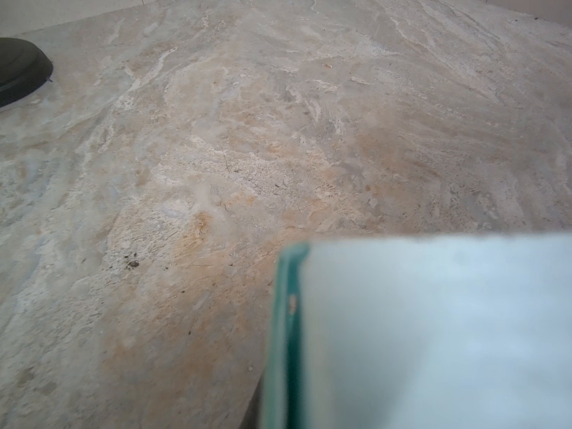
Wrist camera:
how far between pixel (454, 178) and pixel (138, 162)
Answer in centimetres. Format: JSON -> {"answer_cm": 24.1}
Could you tell me how far apart pixel (492, 114) and pixel (476, 47) really are? Answer in centimetres. Format: JSON -> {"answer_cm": 14.0}
If I'm looking through this camera, how far away is pixel (454, 178)? Answer in centimetres. Format: JSON -> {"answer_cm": 18.0}
What's the camera depth reading for pixel (492, 114)? Answer in centimetres. Format: JSON -> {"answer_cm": 22.6}
Compute the depth of pixel (75, 264) in camera coordinates. Answer in centimetres. Format: JSON -> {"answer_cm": 14.1}
Which object lies further away from the lens, pixel (78, 250) or pixel (406, 77)? Format: JSON -> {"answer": "pixel (406, 77)"}
distance from camera to pixel (476, 47)? Answer in centimetres. Format: JSON -> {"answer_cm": 30.6}
